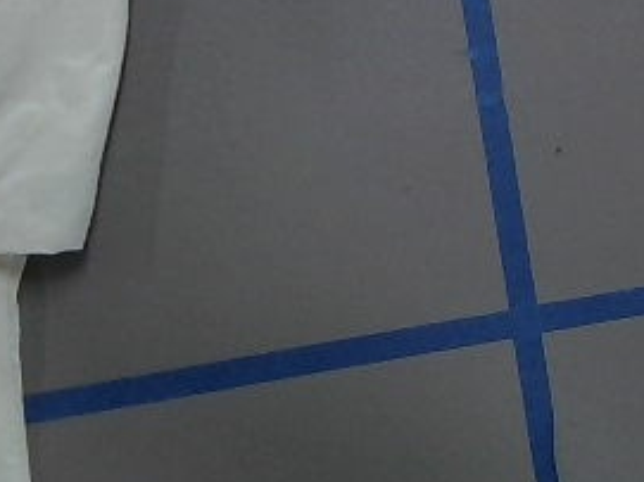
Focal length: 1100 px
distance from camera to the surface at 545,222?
37.8 centimetres
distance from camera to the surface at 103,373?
38.4 centimetres
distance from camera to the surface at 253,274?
38.1 centimetres
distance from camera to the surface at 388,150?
37.7 centimetres
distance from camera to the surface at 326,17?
37.4 centimetres
